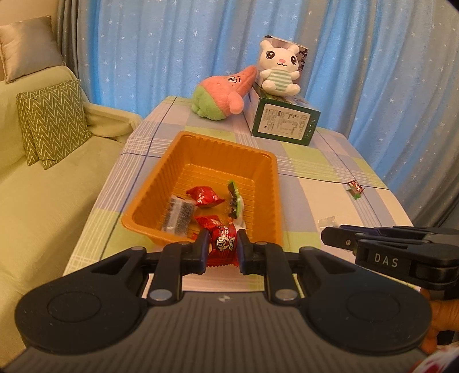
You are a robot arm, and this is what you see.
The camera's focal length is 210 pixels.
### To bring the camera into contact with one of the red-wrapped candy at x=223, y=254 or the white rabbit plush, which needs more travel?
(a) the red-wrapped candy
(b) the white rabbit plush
(b) the white rabbit plush

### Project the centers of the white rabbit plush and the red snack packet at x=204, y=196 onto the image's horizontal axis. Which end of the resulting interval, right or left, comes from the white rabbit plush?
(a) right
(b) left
(a) right

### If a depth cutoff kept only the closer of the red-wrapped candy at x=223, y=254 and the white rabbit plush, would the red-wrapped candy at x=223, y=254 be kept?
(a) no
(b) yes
(b) yes

